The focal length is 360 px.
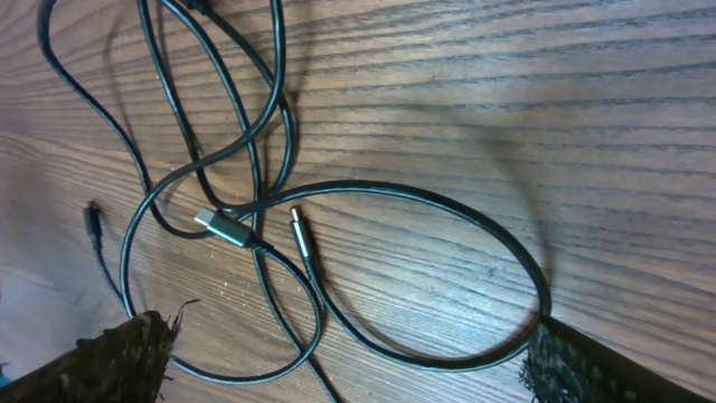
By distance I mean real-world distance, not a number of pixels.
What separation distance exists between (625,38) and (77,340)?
21.30 inches

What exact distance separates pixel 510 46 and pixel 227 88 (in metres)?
0.139

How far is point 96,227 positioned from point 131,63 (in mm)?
154

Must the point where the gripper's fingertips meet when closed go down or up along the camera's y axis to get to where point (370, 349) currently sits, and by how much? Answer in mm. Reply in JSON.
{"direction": "down", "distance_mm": 55}

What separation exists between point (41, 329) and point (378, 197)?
0.503m

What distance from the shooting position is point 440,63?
0.150 meters

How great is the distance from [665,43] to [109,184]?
335mm

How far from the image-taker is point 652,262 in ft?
0.466

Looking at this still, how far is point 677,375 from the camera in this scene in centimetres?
15.3

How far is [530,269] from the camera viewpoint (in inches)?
6.30

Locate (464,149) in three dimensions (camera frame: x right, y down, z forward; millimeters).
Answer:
(48, -22, 158)

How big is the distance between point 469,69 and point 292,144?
0.094 meters

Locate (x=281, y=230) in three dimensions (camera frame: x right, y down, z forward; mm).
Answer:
(-44, 18, 219)

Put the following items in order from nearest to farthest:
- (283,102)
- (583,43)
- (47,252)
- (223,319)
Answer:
(583,43)
(283,102)
(223,319)
(47,252)

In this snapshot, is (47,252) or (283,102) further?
(47,252)

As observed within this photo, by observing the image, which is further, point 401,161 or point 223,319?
point 223,319

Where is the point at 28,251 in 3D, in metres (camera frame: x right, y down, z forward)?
(-0.348, 0.055, 0.383)

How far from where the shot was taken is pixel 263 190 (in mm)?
213

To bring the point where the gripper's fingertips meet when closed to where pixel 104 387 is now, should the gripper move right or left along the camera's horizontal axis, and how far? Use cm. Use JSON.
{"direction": "left", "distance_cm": 5.0}

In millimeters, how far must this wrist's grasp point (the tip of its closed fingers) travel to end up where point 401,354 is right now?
134

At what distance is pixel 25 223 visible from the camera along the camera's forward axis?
364 millimetres

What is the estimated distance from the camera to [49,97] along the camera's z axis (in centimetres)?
27.3

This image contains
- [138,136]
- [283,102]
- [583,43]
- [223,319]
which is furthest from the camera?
[223,319]

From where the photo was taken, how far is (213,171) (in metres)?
0.227

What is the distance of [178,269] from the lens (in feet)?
0.913

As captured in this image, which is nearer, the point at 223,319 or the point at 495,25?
the point at 495,25

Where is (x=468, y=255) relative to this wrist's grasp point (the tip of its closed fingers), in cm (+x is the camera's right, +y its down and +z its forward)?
(5.5, -0.8, 7.9)
